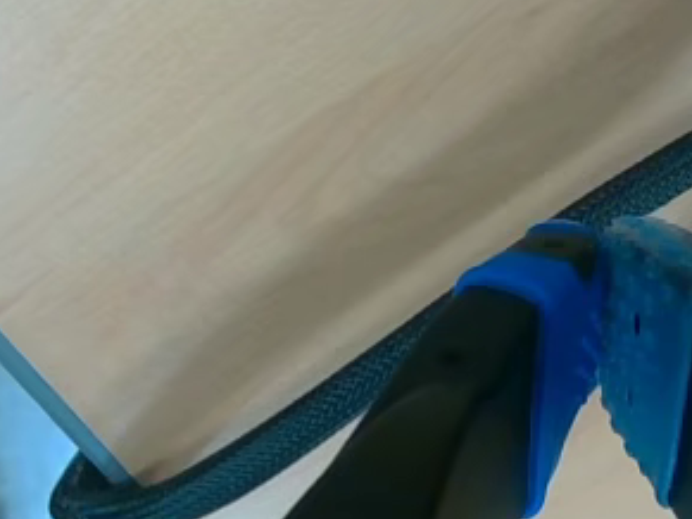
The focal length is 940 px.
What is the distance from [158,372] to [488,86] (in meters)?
0.125

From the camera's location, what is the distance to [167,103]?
25.2 centimetres

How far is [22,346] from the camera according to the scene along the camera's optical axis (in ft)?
0.913

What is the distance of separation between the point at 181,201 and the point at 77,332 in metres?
0.049

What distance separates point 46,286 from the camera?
27.1 cm

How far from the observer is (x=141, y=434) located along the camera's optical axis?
0.290m

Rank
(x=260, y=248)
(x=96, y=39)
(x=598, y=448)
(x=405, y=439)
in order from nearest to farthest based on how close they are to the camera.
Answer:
(x=405, y=439) → (x=96, y=39) → (x=260, y=248) → (x=598, y=448)

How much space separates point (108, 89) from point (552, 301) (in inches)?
6.75

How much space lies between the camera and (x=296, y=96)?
0.251 meters

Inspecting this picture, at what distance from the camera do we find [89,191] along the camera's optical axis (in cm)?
26.1

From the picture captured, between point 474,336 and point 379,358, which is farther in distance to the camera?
point 379,358

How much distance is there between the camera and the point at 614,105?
0.253 meters

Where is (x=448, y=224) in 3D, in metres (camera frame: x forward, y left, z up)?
(0.266, -0.029, 0.010)

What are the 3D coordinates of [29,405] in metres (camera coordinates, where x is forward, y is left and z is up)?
(1.132, 0.348, -0.163)

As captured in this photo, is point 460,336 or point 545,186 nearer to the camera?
point 460,336

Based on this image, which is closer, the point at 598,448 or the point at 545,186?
the point at 545,186

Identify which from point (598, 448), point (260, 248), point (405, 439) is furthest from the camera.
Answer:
point (598, 448)

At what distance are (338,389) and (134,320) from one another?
0.064 meters

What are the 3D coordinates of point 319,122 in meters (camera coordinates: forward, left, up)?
(0.254, 0.006, 0.037)

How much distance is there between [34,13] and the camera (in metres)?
0.242

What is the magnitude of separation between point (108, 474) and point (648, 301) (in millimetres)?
219

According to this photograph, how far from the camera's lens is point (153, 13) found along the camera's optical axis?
24.3 centimetres

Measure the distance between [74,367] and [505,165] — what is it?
5.26 inches
